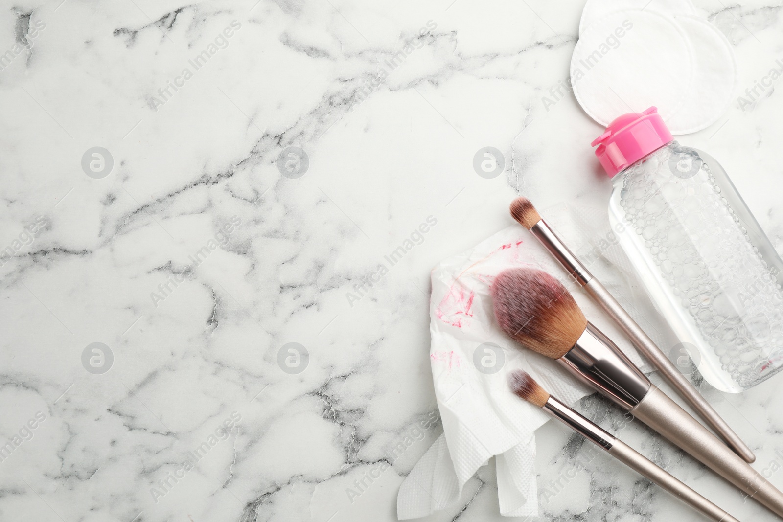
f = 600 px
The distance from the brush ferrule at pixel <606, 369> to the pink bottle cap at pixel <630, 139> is 10.4 centimeters.
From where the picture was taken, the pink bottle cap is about 26.9 centimeters away.
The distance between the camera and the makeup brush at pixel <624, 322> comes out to 28.4 centimeters.
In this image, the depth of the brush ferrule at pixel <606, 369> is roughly 27.1 centimeters.
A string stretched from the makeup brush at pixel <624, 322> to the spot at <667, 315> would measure 2.7 centimeters.
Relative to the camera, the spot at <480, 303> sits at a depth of 28.9 centimeters.
